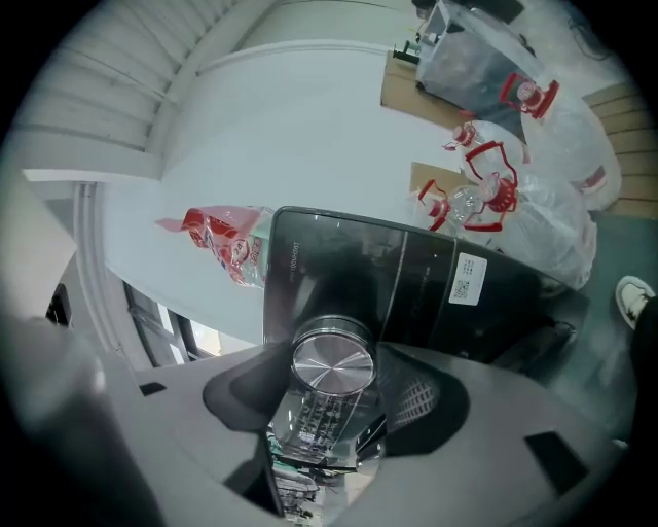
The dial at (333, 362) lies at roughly 10 centimeters from the camera.
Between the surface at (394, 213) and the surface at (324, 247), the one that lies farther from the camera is the surface at (394, 213).
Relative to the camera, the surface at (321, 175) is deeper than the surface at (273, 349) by 73 centimeters.
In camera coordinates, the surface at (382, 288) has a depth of 11 centimeters.
